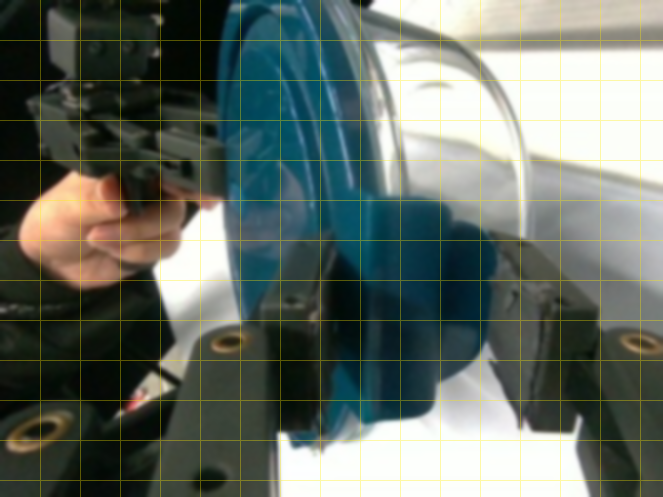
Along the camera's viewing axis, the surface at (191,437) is 5.0 cm out.
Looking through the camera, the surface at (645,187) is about 19.3 cm away.
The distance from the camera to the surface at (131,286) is 37.8 cm.
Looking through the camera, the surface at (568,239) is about 21.1 cm away.
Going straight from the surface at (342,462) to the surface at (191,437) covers 20.5 cm.
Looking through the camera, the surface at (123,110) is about 25.3 cm away.
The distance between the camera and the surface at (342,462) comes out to 23.3 cm.
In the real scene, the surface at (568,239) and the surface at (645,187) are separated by 4.0 cm, point to point.
